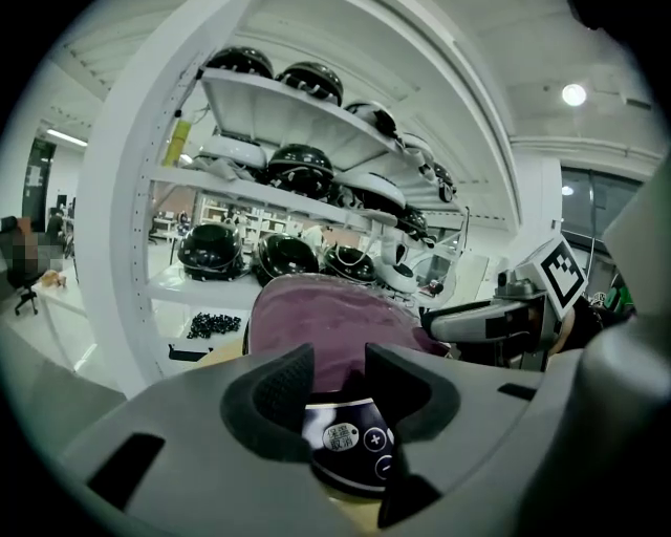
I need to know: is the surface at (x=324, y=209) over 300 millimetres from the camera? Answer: Yes
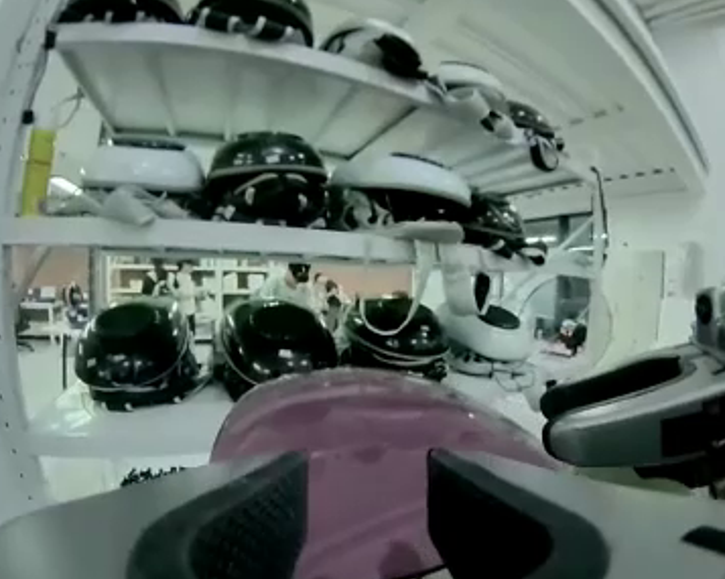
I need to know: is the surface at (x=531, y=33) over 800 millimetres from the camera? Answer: Yes
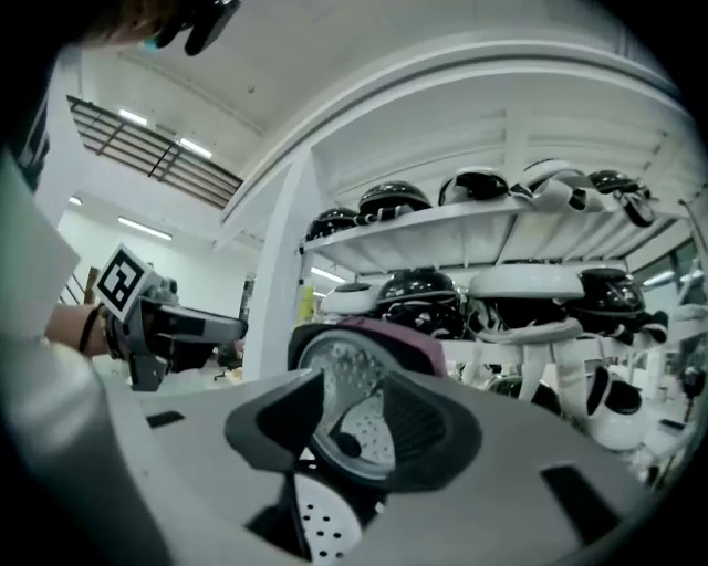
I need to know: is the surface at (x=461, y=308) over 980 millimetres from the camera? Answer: No
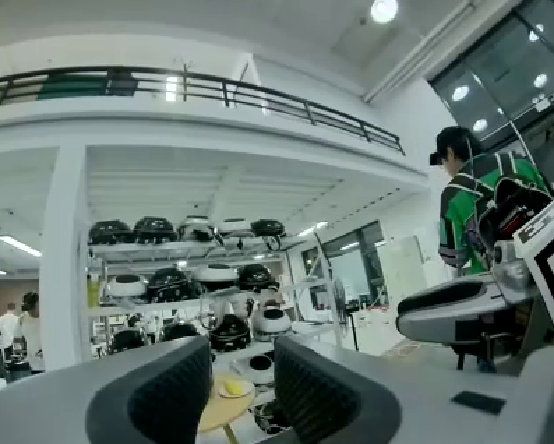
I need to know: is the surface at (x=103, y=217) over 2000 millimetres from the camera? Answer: Yes
